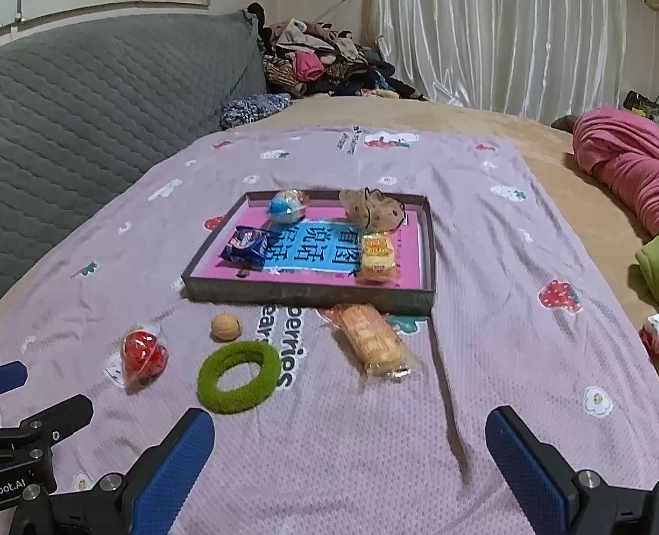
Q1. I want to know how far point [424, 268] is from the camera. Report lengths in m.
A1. 0.399 m

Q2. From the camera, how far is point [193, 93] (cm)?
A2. 107.5 cm

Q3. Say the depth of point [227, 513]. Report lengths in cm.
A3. 17.8 cm

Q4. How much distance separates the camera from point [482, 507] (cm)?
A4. 16.8 cm

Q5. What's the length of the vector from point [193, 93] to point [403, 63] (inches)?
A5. 67.6 in

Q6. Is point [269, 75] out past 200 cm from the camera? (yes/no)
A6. no

